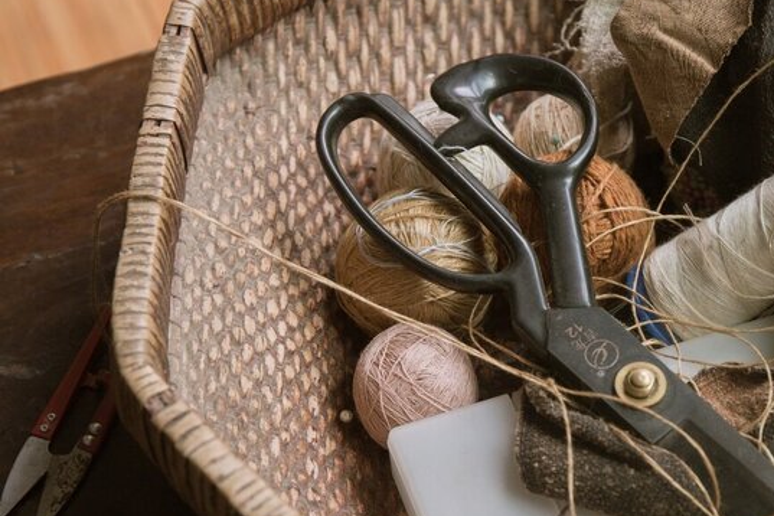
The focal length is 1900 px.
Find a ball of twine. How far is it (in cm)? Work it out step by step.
Location: (428, 241)
Edges: (337, 294), (486, 232)
Span in the image = √((486 - 337)² + (294 - 232)²) = 161 px
Actual span ≈ 5.2 cm
Depth = focal length · actual span / span in the image = 1900 · 5.2 / 161 = 61.4 cm
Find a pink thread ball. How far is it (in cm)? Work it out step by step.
Location: (410, 379)
Edges: (353, 398), (470, 361)
Span in the image = √((470 - 353)² + (398 - 361)²) = 123 px
Actual span ≈ 3.9 cm
Depth = focal length · actual span / span in the image = 1900 · 3.9 / 123 = 60.2 cm
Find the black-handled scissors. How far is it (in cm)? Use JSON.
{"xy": [577, 310], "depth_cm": 57.6}
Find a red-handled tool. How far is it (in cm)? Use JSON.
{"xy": [74, 463], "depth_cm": 63.3}
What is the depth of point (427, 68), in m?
0.704
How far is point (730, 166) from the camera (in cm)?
63.0
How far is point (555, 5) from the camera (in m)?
0.716
